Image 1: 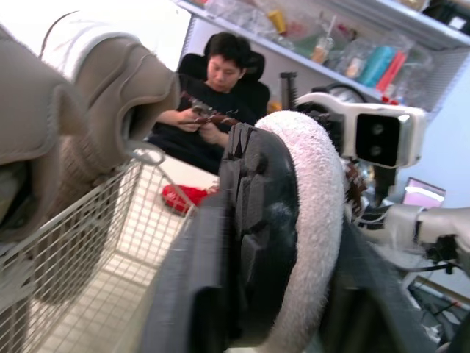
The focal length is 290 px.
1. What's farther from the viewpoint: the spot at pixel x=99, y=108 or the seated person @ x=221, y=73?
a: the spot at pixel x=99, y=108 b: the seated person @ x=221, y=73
b: the seated person @ x=221, y=73
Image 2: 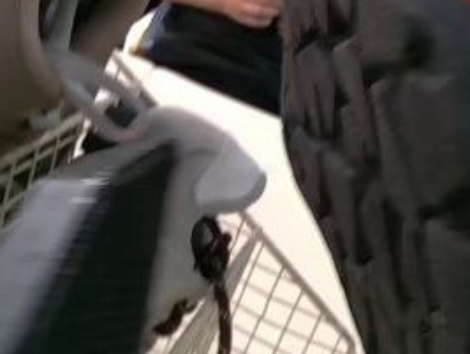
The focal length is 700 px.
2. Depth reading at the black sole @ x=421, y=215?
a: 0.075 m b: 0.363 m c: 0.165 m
a: 0.075 m
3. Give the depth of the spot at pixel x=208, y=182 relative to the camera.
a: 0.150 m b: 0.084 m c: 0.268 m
c: 0.268 m
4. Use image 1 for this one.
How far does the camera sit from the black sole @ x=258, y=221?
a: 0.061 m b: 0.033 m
a: 0.061 m
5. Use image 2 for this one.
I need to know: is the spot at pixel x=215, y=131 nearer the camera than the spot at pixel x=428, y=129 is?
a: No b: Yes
a: No
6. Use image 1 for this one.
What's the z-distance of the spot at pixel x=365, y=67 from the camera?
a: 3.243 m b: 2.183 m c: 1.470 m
c: 1.470 m
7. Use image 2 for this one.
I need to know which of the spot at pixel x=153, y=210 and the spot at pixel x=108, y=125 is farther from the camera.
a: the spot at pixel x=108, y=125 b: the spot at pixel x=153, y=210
a: the spot at pixel x=108, y=125
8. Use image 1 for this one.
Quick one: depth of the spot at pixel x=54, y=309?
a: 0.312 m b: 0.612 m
a: 0.312 m
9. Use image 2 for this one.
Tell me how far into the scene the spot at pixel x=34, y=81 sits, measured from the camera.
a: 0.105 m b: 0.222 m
b: 0.222 m
